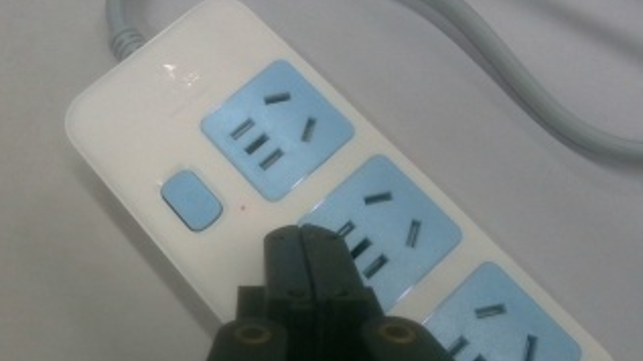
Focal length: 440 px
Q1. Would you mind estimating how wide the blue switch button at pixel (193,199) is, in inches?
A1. 0.4 inches

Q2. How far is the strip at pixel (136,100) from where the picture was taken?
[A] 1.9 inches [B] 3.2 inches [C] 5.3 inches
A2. [C]

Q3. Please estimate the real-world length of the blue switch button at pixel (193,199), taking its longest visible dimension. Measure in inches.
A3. 0.7 inches

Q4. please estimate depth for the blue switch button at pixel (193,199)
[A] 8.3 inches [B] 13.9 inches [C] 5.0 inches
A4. [C]

